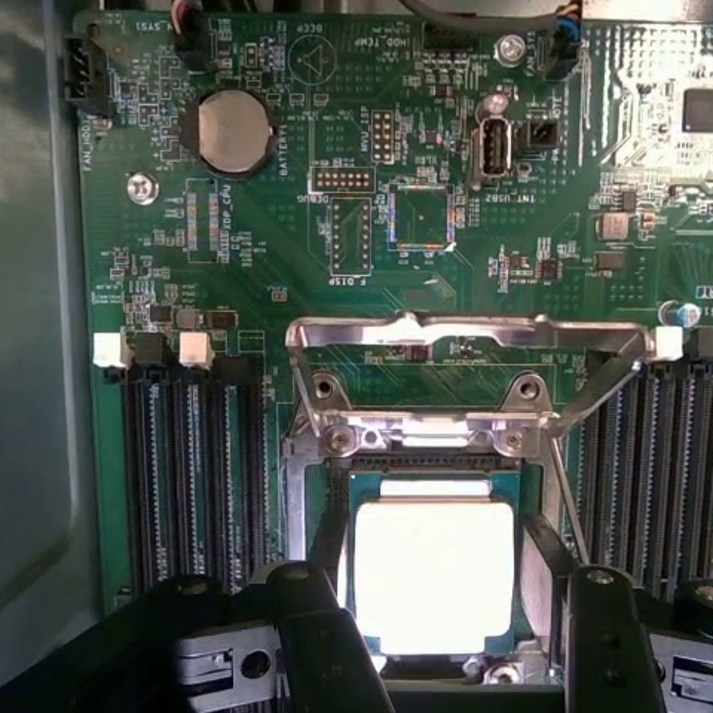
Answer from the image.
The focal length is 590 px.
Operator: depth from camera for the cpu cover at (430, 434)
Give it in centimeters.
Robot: 15.2 cm from the camera.
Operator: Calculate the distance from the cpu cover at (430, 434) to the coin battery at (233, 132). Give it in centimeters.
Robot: Roughly 9.1 cm in a straight line.
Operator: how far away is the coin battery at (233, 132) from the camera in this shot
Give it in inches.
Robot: The camera is 5.7 in from the coin battery at (233, 132).
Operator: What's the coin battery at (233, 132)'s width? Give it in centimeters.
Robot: About 1.8 cm, judging by the image.
